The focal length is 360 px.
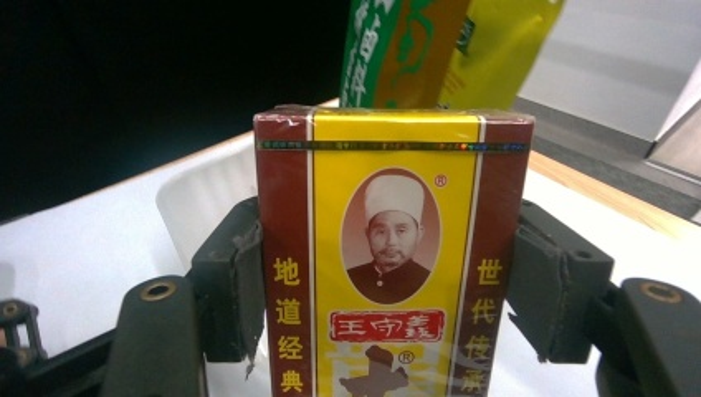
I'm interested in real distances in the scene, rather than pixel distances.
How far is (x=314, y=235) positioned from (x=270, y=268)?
0.013 m

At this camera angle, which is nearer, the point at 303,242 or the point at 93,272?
the point at 303,242

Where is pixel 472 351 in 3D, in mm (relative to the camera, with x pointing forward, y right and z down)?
(87, 30, 37)

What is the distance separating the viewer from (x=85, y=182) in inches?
44.77

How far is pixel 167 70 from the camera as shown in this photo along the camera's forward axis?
3.561ft

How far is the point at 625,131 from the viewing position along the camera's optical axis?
1420 mm

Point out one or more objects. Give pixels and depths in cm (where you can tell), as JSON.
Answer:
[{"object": "clear tub", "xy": [199, 199]}, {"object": "white counter", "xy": [75, 257], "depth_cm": 33.2}, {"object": "yellow box", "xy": [391, 257], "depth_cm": 8.0}]

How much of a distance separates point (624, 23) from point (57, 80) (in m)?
1.794

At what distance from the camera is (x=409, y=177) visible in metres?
0.075

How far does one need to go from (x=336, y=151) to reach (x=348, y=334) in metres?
0.044

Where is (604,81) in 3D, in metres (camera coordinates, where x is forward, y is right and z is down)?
(1.395, 0.996, -0.455)

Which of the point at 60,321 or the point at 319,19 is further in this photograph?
the point at 319,19

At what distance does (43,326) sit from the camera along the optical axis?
27.8 centimetres

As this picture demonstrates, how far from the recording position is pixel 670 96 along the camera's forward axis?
4.126ft

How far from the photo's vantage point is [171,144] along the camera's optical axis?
1234 mm

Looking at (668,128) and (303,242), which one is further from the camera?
(668,128)

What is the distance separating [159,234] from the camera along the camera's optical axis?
0.348m

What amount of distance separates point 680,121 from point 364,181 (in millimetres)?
1863
